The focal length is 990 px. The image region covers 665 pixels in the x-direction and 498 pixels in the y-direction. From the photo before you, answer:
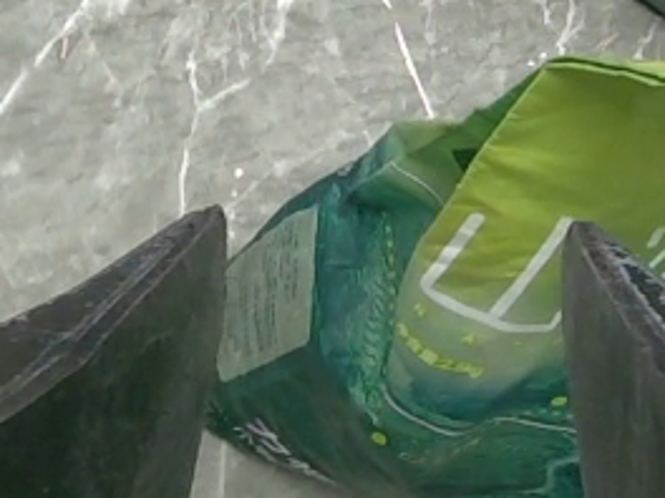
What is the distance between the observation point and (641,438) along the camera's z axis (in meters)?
0.095

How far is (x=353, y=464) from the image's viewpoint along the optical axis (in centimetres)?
32.6

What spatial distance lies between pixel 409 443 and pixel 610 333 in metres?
0.192

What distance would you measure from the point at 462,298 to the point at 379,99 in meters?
0.248

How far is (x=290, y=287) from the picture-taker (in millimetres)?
320

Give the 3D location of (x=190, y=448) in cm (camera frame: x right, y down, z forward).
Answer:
(-1.8, 2.6, 13.7)

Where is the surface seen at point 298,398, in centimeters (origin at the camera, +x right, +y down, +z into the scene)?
(-1.0, 4.6, 32.3)

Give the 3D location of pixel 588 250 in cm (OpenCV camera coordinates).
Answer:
(3.4, 0.0, 12.8)

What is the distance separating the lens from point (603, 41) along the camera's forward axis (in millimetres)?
529

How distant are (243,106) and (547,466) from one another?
21.7 cm

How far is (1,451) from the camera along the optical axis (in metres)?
0.079

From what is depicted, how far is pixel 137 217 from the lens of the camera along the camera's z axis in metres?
0.417

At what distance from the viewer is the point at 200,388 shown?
0.463ft

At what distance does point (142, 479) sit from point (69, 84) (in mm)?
346

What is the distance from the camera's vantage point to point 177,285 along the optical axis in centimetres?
12.5

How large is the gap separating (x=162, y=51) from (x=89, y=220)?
0.296ft

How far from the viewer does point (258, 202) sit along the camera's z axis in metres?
0.434
